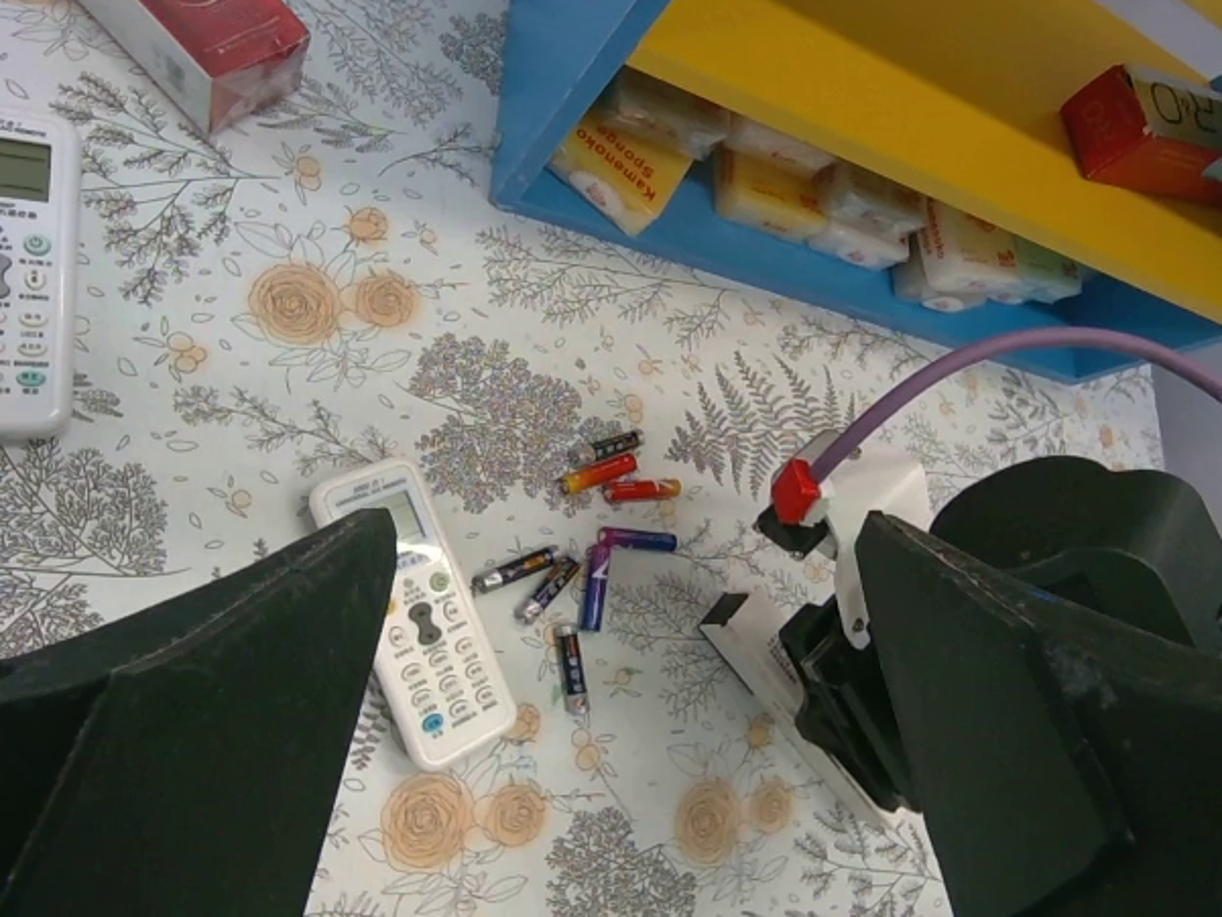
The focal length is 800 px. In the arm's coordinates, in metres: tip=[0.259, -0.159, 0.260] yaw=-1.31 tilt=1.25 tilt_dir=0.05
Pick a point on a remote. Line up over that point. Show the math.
Remote: pixel (37, 143)
Spot straight below the gripper: (341, 620)
Error right in the picture ≈ -0.141 m
Error up in the picture ≈ 0.175 m
Picture right, in the arm's axes = (cos(yaw), sin(yaw)) = (cos(-1.31), sin(-1.31)) = (0.258, -0.966)
Picture up, in the arm's axes = (-sin(yaw), cos(yaw)) = (0.966, 0.258)
Move = error right * picture right + error up * picture up = -0.141 * (0.258, -0.966) + 0.175 * (0.966, 0.258) = (0.133, 0.181) m
Target = tip + move = (0.259, -0.159) + (0.133, 0.181) = (0.392, 0.022) m
Length of the move = sqrt(0.133^2 + 0.181^2) = 0.225 m
Lined up to begin with (within 0.02 m)? 0.225 >= 0.02, so no
